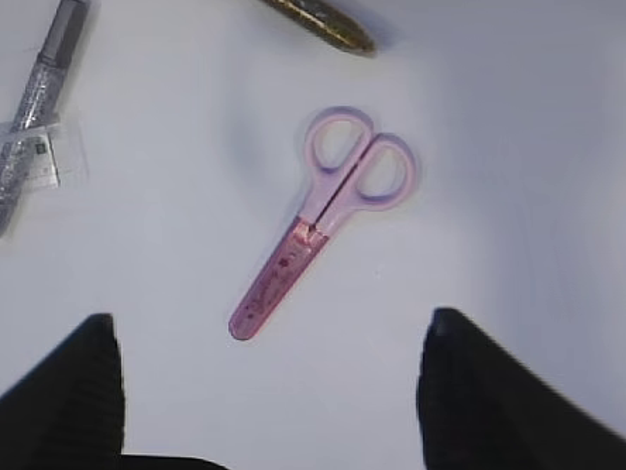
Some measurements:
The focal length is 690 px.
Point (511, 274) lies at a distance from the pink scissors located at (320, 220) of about 4 in.
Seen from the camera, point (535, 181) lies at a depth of 12 in.
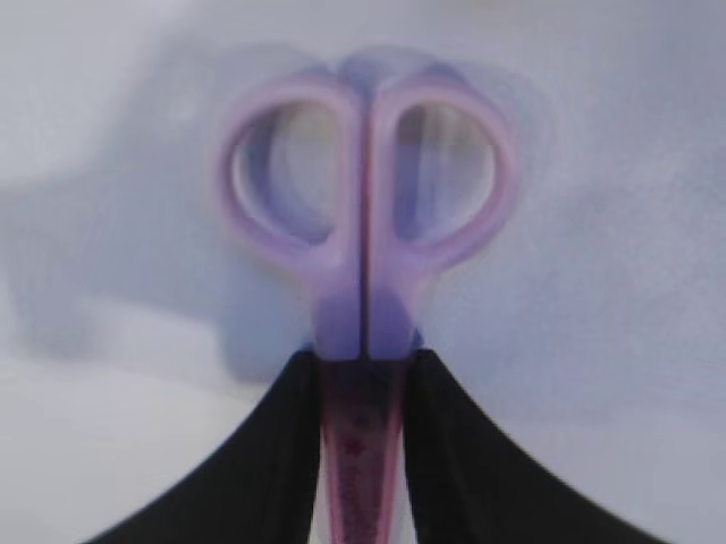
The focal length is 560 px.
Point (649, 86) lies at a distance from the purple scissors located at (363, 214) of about 2 in.
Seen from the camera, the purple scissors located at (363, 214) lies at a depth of 3 in.
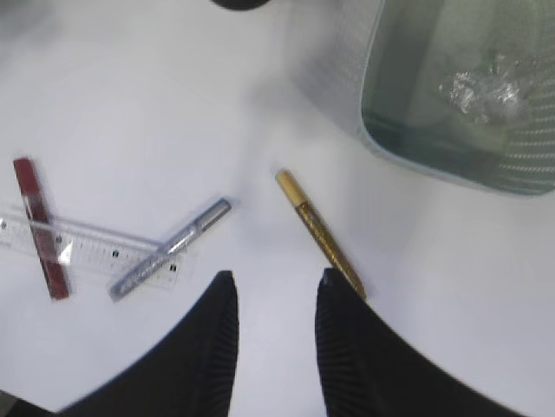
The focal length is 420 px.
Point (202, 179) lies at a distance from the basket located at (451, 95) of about 9 in.
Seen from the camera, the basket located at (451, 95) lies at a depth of 14 in.
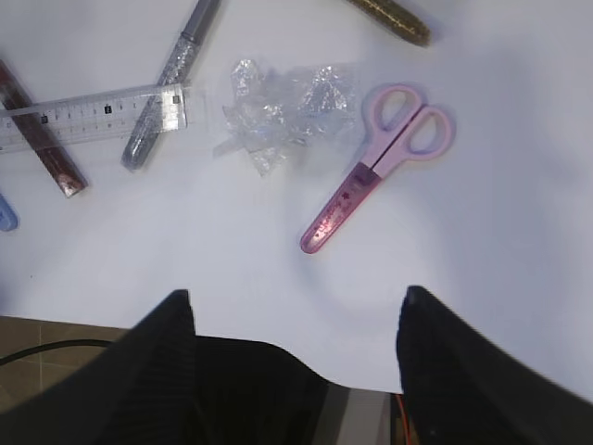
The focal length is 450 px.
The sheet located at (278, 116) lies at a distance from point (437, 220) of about 5 in.
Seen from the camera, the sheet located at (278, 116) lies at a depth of 12 in.
